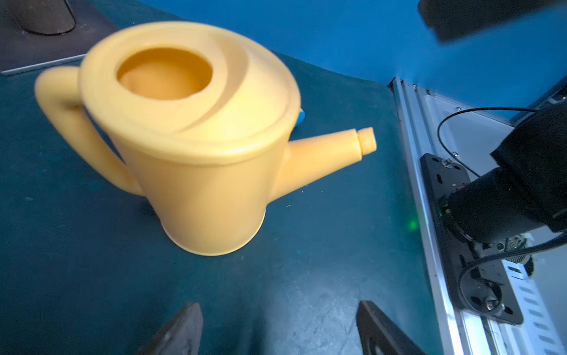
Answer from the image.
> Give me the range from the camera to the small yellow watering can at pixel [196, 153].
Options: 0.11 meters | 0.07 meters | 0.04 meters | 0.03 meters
0.07 meters
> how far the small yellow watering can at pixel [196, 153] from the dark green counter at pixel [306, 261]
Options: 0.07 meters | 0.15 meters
0.15 meters
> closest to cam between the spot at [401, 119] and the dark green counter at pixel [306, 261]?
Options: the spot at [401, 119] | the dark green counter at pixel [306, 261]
the dark green counter at pixel [306, 261]
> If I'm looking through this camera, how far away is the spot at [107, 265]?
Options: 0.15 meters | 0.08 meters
0.15 meters
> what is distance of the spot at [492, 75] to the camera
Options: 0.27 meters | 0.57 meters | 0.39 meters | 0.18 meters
0.39 meters
